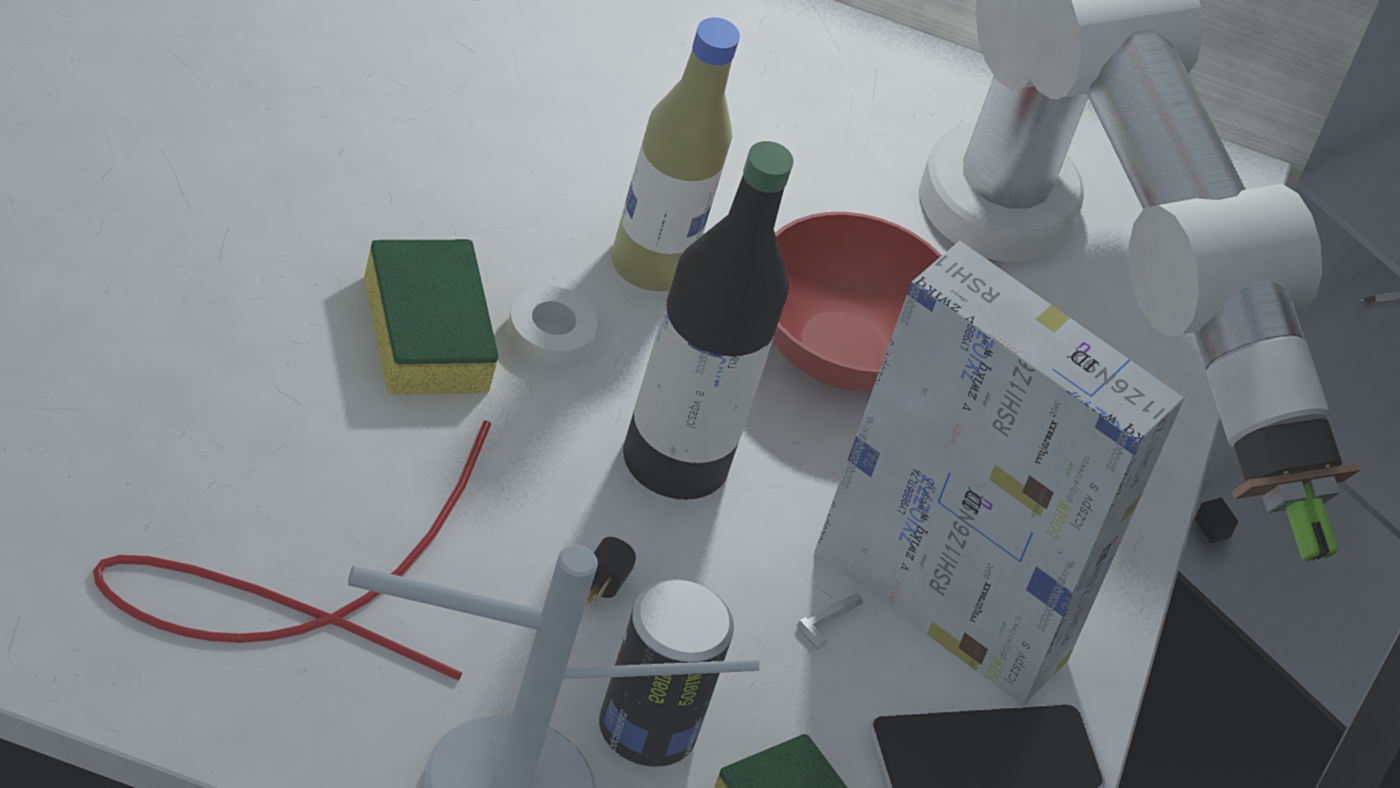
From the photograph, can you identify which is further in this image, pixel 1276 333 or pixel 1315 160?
pixel 1315 160

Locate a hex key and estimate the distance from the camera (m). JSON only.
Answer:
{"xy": [825, 618], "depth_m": 2.898}

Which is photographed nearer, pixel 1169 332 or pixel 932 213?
pixel 1169 332

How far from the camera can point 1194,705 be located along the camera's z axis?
13.441ft

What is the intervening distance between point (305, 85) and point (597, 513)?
43.4 centimetres

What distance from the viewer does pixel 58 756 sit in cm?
273.2

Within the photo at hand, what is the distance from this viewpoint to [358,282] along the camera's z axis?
3022mm

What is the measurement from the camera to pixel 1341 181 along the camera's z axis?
3858mm

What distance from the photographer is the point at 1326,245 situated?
4.032 meters

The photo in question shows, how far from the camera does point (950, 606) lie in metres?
2.885

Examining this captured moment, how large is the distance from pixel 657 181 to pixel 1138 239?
1.114 feet

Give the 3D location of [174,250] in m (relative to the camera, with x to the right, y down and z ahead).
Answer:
(-0.369, -0.101, 3.006)

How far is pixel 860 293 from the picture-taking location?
3104 mm

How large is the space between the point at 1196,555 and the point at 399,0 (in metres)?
1.305

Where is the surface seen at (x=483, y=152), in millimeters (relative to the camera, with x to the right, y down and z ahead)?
(-158, -177, 3134)

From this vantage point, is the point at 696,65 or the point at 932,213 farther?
the point at 932,213

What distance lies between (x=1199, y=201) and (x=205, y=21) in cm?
76.2

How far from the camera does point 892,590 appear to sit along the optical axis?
2.914m
